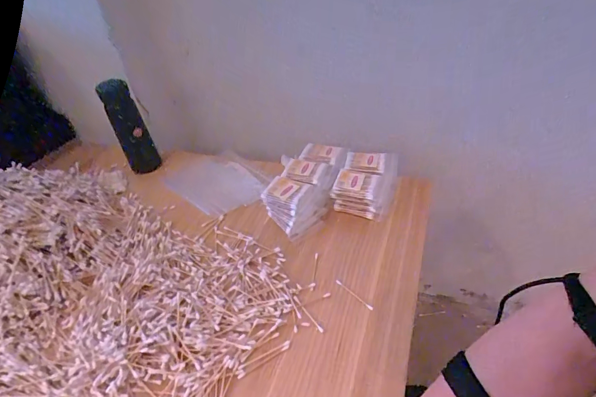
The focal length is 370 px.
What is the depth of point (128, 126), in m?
0.709
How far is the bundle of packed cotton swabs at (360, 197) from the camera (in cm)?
61.5
